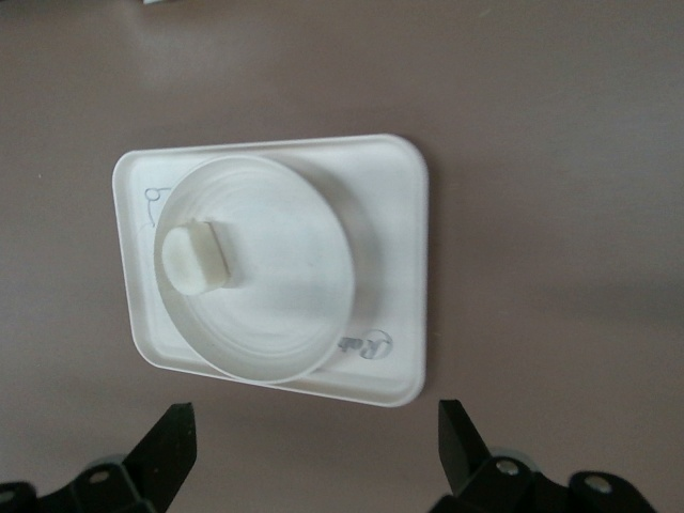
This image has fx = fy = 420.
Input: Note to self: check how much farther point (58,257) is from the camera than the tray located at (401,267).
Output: 14.4 centimetres
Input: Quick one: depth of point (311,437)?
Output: 39.2 centimetres
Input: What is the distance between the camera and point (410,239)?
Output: 31.9 centimetres
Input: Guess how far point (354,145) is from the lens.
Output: 31.9 centimetres
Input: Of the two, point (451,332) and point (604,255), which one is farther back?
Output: point (451,332)
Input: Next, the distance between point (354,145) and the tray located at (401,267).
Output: 10.2 centimetres
